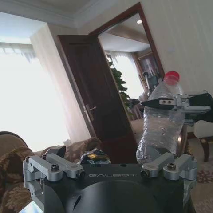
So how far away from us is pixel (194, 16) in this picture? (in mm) 2085 millimetres
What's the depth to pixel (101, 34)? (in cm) 284 centimetres
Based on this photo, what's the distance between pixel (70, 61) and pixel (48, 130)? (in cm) 129 centimetres
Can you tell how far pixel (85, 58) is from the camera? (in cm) 252 centimetres
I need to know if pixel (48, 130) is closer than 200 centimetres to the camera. no
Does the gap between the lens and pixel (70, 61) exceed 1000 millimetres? yes
